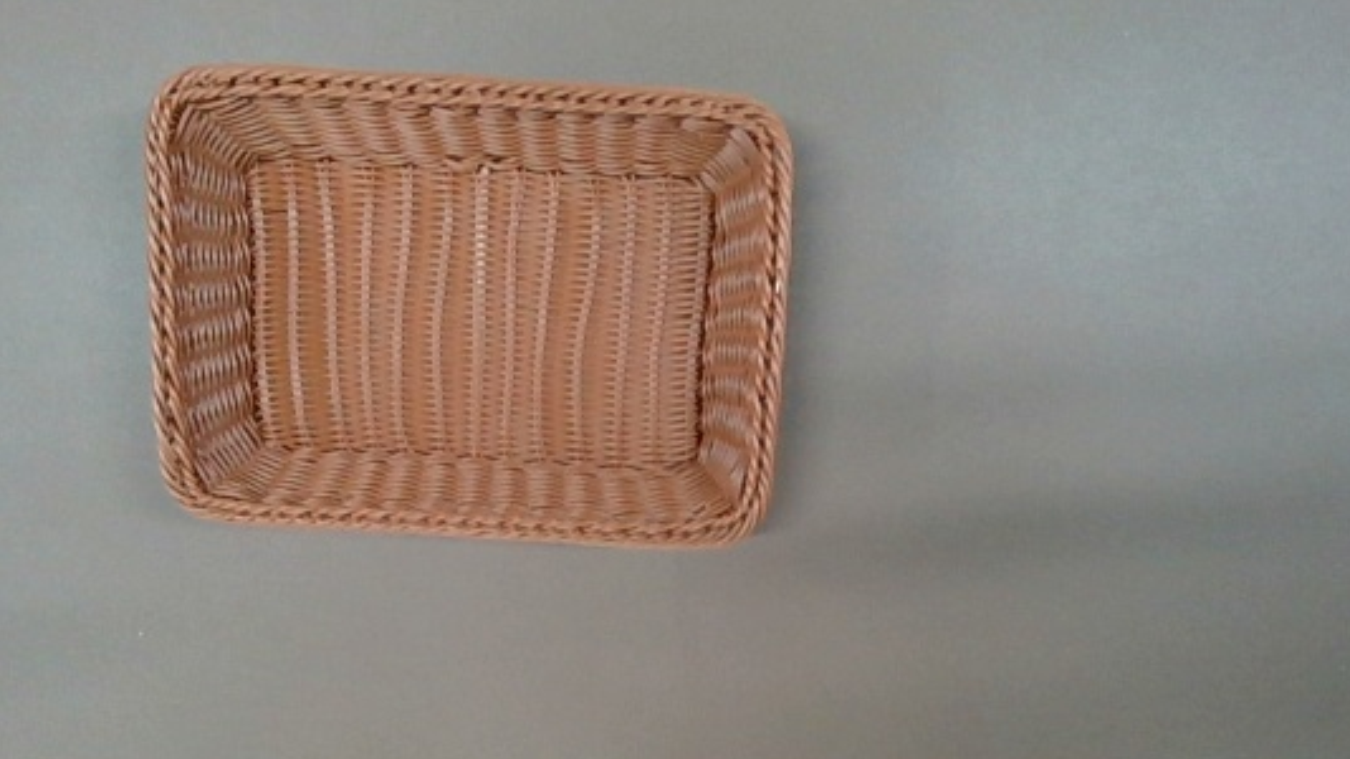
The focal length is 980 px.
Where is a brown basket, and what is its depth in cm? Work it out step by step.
Position in the image: (466, 307)
Endpoints: (152, 289), (781, 324)
Size in the image = √((781 - 152)² + (324 - 289)²) = 630 px
Actual size ≈ 34.5 cm
Distance = focal length · actual size / size in the image = 980 · 34.5 / 630 = 53.7 cm
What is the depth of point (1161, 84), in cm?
57.2
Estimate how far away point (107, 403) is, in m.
0.60
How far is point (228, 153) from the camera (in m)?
0.56
